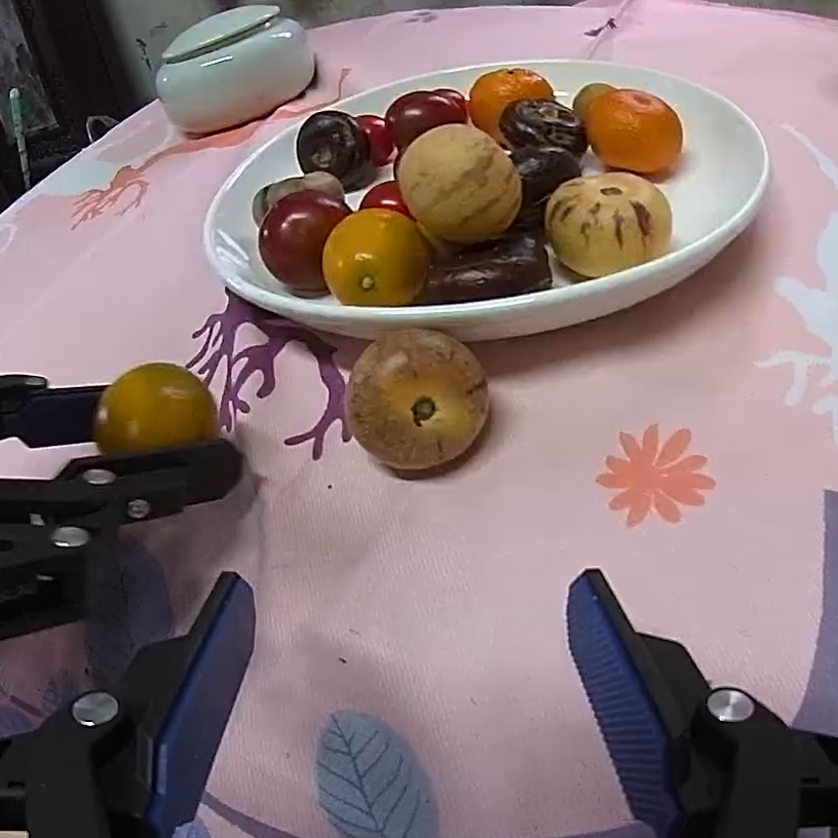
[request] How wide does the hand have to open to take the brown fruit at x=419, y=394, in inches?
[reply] 1.6 in.
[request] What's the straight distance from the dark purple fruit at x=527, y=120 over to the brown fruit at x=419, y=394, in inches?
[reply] 6.7 in.
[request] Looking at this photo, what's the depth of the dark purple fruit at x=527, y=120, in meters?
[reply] 0.267 m.
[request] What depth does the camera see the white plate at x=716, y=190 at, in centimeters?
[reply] 23.6 cm.
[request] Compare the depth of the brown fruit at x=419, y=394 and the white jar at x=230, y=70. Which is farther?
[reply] The white jar.
